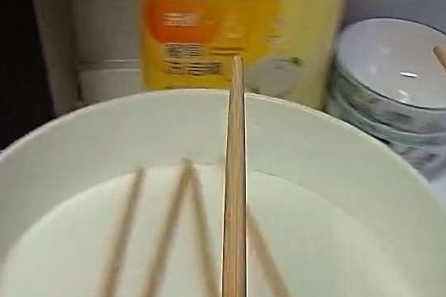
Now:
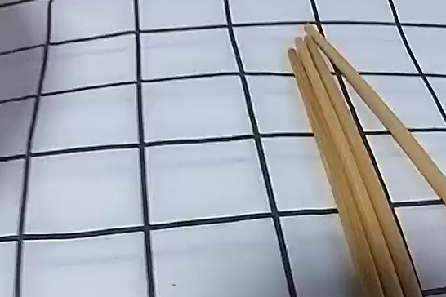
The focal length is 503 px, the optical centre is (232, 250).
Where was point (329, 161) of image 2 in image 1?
out of view
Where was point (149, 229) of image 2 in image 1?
out of view
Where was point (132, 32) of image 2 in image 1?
out of view
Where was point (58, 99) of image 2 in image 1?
out of view
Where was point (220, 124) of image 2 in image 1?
out of view
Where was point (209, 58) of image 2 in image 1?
out of view
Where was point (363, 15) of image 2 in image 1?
out of view
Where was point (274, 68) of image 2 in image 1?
out of view
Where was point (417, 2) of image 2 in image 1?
out of view
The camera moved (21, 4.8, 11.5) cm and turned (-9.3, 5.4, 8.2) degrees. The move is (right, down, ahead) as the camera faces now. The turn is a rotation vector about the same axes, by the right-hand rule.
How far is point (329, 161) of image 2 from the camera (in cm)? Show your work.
In image 1: out of view, so can't triangulate
Estimated depth ≈ 19.7 cm
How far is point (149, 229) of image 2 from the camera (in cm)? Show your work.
In image 1: out of view, so can't triangulate
Estimated depth ≈ 17.9 cm
